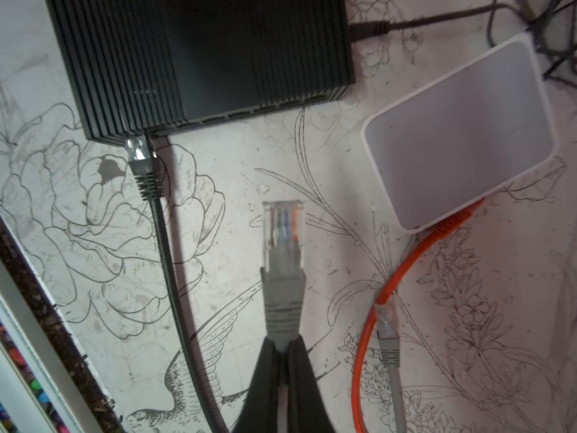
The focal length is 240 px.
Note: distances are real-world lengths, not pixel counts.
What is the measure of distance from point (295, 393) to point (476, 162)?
0.485 ft

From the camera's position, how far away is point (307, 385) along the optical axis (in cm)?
7.0

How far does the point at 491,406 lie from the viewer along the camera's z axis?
198mm

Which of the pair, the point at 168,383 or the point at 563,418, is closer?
the point at 168,383

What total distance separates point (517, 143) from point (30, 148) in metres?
0.285

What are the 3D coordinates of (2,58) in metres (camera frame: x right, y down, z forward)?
(-0.164, -0.085, 0.131)

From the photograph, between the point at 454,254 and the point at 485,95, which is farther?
the point at 454,254

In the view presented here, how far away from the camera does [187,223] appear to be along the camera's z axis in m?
0.155

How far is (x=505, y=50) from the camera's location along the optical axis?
0.133 meters

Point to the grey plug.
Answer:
[282,232]

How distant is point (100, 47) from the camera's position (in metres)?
0.113

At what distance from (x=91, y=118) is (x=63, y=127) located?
0.146 feet

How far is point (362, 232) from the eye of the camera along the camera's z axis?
16.6 cm

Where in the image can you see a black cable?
(161,240)

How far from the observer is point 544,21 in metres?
0.153

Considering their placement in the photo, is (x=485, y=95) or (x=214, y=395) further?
(x=214, y=395)

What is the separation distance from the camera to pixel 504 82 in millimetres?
136

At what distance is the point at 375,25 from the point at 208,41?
0.097 m

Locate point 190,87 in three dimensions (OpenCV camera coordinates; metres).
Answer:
(-0.049, -0.060, 0.119)
